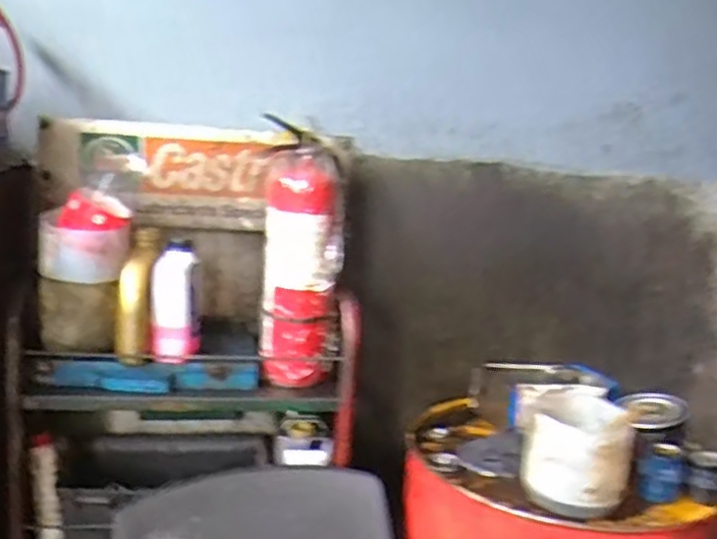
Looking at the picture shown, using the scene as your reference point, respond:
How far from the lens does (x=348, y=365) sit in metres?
1.36

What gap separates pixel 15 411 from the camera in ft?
4.12

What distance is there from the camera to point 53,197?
1459mm

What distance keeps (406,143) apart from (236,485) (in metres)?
0.93

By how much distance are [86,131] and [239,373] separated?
0.57 metres

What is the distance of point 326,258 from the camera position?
1.32 metres

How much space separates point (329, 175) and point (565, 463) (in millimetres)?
652

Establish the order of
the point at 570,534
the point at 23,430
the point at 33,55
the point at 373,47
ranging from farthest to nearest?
the point at 373,47 > the point at 33,55 > the point at 23,430 > the point at 570,534

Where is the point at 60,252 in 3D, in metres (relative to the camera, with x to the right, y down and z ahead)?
(-0.528, -0.030, 1.248)

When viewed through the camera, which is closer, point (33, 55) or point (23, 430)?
point (23, 430)

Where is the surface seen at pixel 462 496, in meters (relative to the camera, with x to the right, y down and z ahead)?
(0.173, 0.378, 1.179)

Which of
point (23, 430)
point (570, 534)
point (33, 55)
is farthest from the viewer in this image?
point (33, 55)

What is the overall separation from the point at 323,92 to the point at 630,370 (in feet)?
3.51

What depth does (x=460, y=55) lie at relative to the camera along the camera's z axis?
166.6 cm

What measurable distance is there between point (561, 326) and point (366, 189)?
640 mm

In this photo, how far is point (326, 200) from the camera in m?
1.32

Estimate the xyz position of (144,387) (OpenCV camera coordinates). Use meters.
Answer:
(-0.397, 0.218, 1.312)

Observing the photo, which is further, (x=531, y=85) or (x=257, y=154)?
(x=531, y=85)

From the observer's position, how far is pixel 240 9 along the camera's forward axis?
5.639ft

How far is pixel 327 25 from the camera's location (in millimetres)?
1700

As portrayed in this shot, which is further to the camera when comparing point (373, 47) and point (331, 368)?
point (373, 47)

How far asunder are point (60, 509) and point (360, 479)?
60.6cm

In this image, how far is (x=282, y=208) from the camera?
1.36 m
